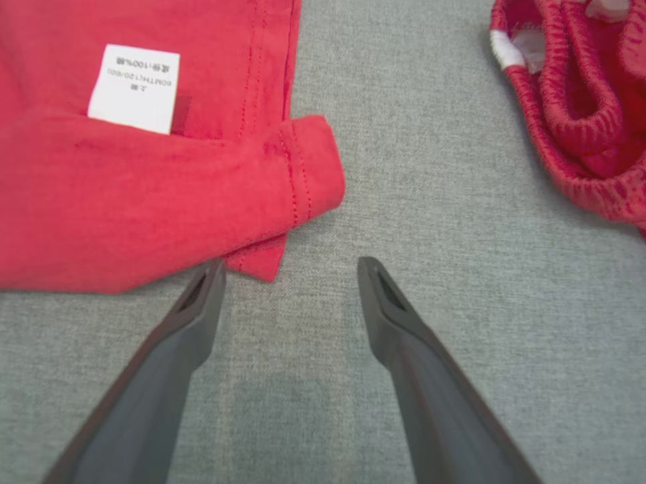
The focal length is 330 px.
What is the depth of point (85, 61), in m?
0.134
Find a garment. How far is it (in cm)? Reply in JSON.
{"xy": [17, 195], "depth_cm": 10.8}
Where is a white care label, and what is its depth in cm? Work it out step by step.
Location: (133, 95)
Opposite edges: (96, 81), (175, 94)
Apparent span = sqrt((175 - 96)^2 + (94 - 81)^2) = 80 px
True span: about 2.7 cm
Depth = focal length * true span / apparent span = 330 * 2.7 / 80 = 11.1 cm
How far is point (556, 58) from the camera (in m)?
0.144
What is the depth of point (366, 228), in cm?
13.2
